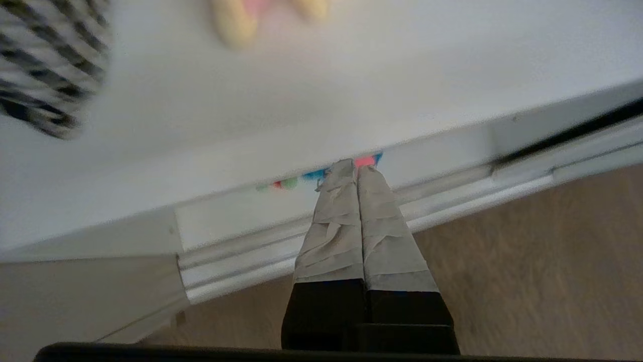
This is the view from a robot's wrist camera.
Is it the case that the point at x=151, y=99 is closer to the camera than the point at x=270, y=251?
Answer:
Yes
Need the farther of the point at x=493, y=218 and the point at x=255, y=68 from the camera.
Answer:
The point at x=493, y=218 is more distant.
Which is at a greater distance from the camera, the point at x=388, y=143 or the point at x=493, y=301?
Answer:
Looks like the point at x=493, y=301.
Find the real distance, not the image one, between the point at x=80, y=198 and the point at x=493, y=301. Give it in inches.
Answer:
Around 33.2 inches.
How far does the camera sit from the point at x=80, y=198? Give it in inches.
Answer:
That's 8.9 inches.
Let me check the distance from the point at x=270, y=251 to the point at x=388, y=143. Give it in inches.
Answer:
Around 17.7 inches, point to point.
